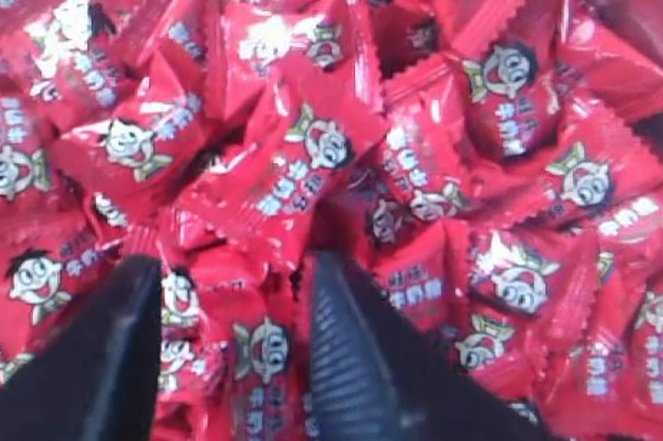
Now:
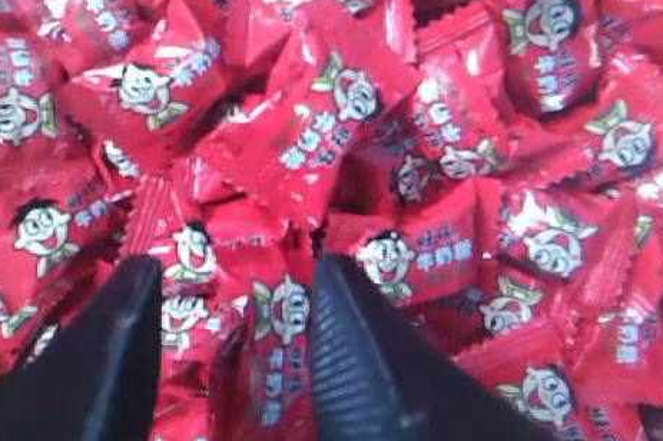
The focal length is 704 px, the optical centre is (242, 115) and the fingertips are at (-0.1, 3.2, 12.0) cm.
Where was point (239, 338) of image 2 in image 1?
[221, 378]
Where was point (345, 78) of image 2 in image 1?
[316, 128]
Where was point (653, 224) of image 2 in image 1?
[615, 259]
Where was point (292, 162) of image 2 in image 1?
[269, 209]
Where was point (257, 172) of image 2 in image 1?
[236, 219]
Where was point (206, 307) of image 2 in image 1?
[192, 350]
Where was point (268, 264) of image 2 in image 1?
[248, 307]
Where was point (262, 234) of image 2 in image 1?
[243, 278]
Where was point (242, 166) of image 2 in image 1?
[222, 214]
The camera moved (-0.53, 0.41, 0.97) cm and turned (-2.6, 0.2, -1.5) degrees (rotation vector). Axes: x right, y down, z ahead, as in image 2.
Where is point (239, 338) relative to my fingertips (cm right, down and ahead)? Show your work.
In image 1: (221, 378)
Lens distortion: small
With the camera's turn undone = (221, 378) rotated by (2.6, -0.2, 1.5) degrees = (213, 342)
Disparity in x = 213 - 239 = -26 px
Pixels from centre = 213 - 242 = -29 px
Depth = (focal length * move right - pixels from centre * move ahead) / disparity = (704 * (-0.53) - (-29) * 0.97) / (-26) = (-373.12 - (-28.13)) / (-26) = -344.99 / (-26) = 13.3 cm
Right of the camera = (x - centre x) * depth / focal length = (239 - 242) * 13.3 / 704 = -0.1 cm
Down from the camera = (y - centre y) * depth / focal length = (338 - 115) * 13.3 / 704 = 4.2 cm
From the fingertips = (right, down, depth) - fingertips = (-0.1, 4.2, 13.3) - (-0.1, 3.2, 12.0) = (0.0, 1.0, 1.3) cm
Between the fingers? maybe
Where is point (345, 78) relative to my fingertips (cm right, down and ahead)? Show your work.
In image 1: (316, 128)
Lens distortion: small
With the camera's turn undone = (316, 128) rotated by (2.6, -0.2, 1.5) degrees = (314, 98)
Disparity in x = 314 - 345 = -31 px
Pixels from centre = 314 - 242 = 72 px
Depth = (focal length * move right - pixels from centre * move ahead) / disparity = (704 * (-0.53) - 72 * 0.97) / (-31) = (-373.12 - 69.84) / (-31) = -442.96 / (-31) = 14.3 cm
Right of the camera = (x - centre x) * depth / focal length = (345 - 242) * 14.3 / 704 = 2.1 cm
Down from the camera = (y - centre y) * depth / focal length = (78 - 115) * 14.3 / 704 = -0.8 cm
From the fingertips = (right, down, depth) - fingertips = (2.1, -0.8, 14.3) - (-0.1, 3.2, 12.0) = (2.2, -4.0, 2.3) cm
Between the fingers? no
